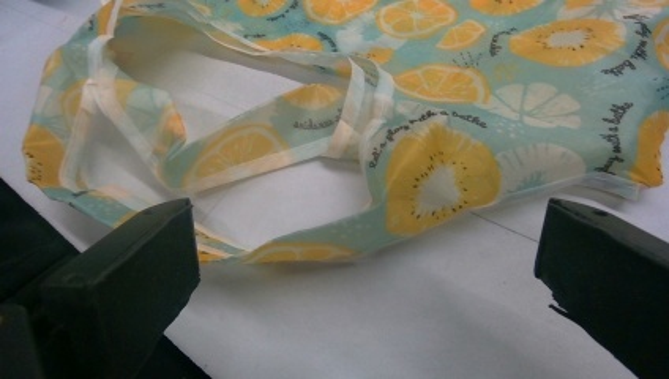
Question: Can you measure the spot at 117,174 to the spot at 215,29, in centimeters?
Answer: 11.5 centimeters.

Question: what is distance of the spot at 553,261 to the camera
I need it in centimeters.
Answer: 8.5 centimeters.

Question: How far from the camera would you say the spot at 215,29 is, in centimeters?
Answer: 23.0 centimeters.

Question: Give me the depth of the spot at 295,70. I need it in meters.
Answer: 0.209 meters.

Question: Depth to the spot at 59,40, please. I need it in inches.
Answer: 11.1 inches.

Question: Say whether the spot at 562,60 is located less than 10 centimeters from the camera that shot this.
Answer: No.

